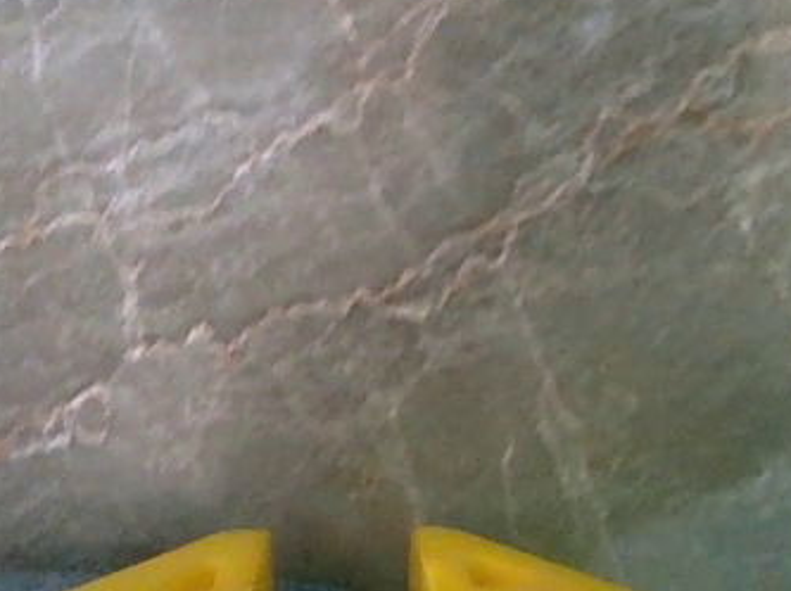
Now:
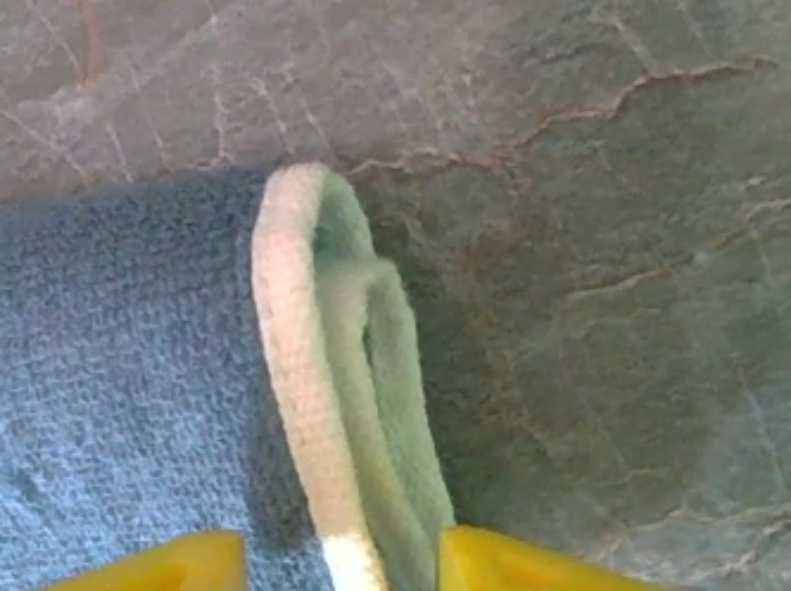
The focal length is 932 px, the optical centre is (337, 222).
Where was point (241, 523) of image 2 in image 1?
moved
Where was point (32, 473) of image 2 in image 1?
out of view
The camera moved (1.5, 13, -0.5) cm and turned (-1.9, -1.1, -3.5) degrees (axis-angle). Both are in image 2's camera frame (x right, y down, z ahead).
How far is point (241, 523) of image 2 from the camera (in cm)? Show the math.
Match in image 1: it moved, so can't triangulate
Estimated depth ≈ 10.0 cm
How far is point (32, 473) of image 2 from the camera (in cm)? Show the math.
Match in image 1: out of view, so can't triangulate
Estimated depth ≈ 10.7 cm
